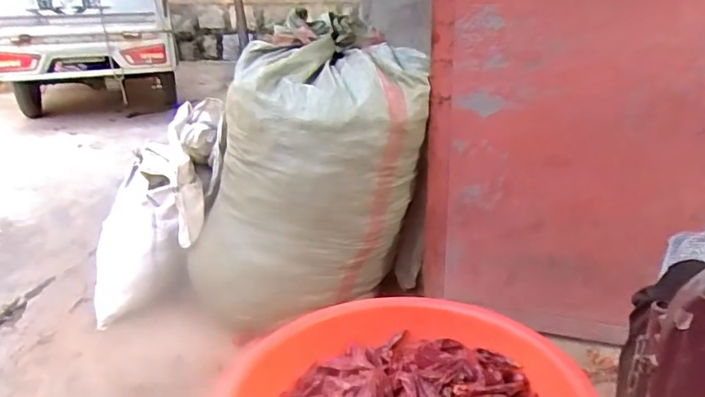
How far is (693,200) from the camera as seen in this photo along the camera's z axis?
1140 mm

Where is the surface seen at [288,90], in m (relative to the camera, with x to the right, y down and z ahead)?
(-0.139, -0.236, 1.189)

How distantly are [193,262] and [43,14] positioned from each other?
175.8 centimetres

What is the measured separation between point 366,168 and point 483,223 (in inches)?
13.15

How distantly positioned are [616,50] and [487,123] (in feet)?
0.964

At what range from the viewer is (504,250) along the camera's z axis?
1321 millimetres

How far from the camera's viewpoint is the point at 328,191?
120.8 cm

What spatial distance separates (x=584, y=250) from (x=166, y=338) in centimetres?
101.9

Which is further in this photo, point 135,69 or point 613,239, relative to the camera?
point 135,69

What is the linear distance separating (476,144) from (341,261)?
0.413 metres

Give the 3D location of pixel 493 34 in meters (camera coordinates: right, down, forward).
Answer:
(0.292, -0.339, 1.126)

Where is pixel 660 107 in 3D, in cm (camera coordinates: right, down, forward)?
(62.1, -18.4, 110.0)

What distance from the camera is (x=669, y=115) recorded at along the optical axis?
1097 millimetres

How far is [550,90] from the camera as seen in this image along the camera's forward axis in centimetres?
110.0

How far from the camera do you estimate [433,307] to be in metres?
1.109

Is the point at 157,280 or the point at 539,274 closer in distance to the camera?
the point at 539,274

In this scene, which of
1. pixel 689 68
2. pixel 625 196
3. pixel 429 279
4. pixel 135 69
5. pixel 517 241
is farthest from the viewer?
pixel 135 69

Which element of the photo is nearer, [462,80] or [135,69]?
[462,80]

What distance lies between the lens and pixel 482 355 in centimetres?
104.7

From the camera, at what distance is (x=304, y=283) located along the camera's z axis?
4.347 ft

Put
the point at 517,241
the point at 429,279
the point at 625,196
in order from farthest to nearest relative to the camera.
1. the point at 429,279
2. the point at 517,241
3. the point at 625,196

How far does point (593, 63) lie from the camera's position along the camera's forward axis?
1.135m

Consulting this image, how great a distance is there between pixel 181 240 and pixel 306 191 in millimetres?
445
